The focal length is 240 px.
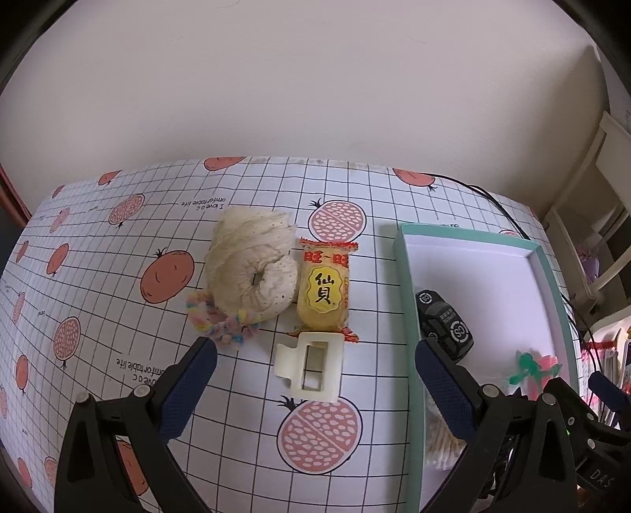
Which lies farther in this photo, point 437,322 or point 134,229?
point 134,229

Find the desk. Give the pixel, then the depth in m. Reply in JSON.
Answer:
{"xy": [118, 316], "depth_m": 0.197}

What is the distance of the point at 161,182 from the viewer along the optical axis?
0.313 m

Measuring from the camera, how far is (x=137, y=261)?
235mm

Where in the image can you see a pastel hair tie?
(221,324)

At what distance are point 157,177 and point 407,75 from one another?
0.412m

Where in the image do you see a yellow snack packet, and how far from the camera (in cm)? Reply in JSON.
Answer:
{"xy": [324, 294], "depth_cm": 18.8}

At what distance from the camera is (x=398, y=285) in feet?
0.733

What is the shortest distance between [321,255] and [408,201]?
0.521 ft

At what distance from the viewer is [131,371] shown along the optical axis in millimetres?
169

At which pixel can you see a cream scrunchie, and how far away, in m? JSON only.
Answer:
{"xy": [252, 268], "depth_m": 0.208}

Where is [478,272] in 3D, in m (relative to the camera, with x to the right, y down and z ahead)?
(0.184, 0.003, 0.229)

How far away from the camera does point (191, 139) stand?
34.3 cm

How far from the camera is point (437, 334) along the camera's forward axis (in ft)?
0.576

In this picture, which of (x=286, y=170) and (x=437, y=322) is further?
(x=286, y=170)

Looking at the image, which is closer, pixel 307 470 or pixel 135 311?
pixel 307 470

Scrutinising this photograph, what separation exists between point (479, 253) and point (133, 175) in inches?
22.10

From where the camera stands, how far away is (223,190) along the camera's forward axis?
11.52 inches

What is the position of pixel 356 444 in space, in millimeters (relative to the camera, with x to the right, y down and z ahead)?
(32, 134, 149)

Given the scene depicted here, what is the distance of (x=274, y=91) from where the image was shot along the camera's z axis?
0.912ft

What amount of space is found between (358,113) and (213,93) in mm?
225
